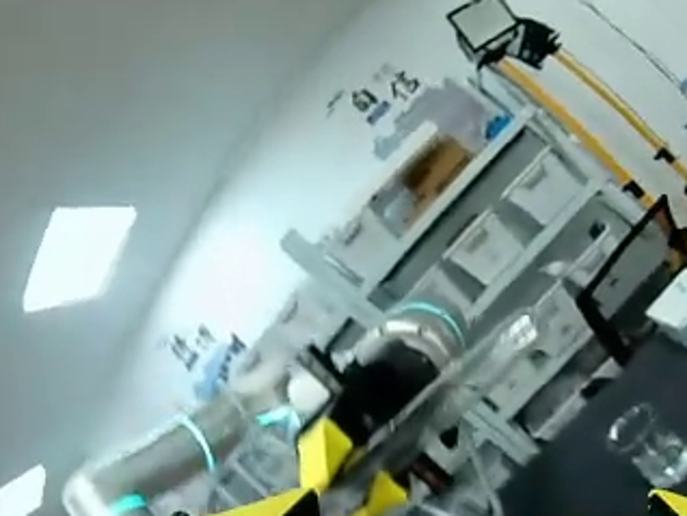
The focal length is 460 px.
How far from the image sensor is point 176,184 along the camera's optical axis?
2551mm

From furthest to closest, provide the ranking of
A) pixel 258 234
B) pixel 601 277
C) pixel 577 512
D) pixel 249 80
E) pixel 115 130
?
pixel 258 234 > pixel 249 80 > pixel 115 130 > pixel 601 277 > pixel 577 512

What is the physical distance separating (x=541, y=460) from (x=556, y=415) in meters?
1.398

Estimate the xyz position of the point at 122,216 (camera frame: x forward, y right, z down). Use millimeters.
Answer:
(2277, -1223, -262)

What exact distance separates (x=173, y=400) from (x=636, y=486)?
320.9cm

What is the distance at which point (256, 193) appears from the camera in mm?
2768

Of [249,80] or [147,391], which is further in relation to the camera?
[147,391]

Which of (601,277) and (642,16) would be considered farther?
(642,16)

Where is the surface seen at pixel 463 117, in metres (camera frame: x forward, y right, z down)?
(2.353, 0.606, -0.778)

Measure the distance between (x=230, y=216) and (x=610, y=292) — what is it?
233.1cm

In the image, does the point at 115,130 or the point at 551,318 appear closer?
the point at 551,318

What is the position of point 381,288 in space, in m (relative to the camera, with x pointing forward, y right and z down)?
(2.368, 0.197, 0.157)

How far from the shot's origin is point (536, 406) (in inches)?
77.18

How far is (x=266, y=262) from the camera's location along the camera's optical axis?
2.750 metres

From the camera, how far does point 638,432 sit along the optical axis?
37.0cm

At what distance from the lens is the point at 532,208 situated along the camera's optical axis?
1780 mm

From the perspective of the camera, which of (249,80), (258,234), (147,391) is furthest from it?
(147,391)

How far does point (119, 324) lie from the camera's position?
3015mm

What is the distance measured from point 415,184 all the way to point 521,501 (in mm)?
1762

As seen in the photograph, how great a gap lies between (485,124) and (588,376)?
4.683 ft

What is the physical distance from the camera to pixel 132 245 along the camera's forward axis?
258.2cm

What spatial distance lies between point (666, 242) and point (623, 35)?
174.9 cm

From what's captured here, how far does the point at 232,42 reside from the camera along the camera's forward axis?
202.9 centimetres
